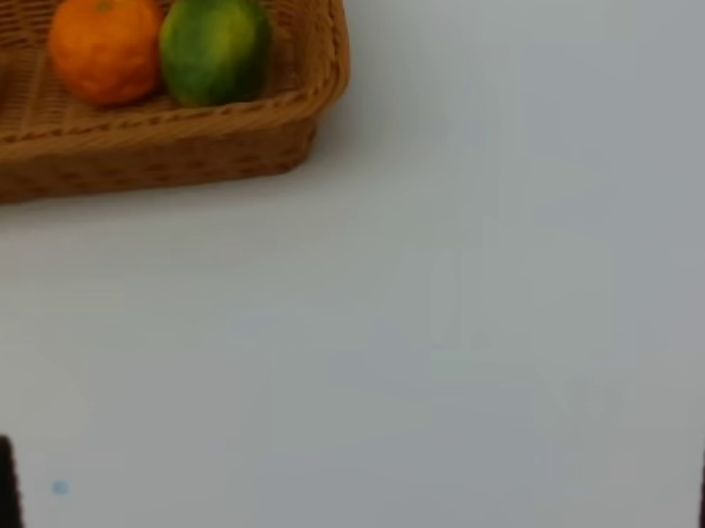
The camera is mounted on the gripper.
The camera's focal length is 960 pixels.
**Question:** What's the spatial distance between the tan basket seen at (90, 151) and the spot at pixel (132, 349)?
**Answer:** approx 10.7 centimetres

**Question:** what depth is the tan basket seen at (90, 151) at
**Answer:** Maybe 50.0 centimetres.

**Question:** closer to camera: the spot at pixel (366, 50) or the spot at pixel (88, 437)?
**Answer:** The spot at pixel (88, 437) is closer.

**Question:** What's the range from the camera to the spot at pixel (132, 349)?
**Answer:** It's roughly 47.9 centimetres from the lens.

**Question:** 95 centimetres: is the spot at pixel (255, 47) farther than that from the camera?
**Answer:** no

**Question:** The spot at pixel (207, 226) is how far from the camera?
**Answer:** The spot at pixel (207, 226) sits about 53.2 centimetres away.

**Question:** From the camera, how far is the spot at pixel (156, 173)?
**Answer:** It's roughly 54.1 centimetres from the lens.

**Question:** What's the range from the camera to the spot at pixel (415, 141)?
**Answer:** Somewhere near 56.5 centimetres.

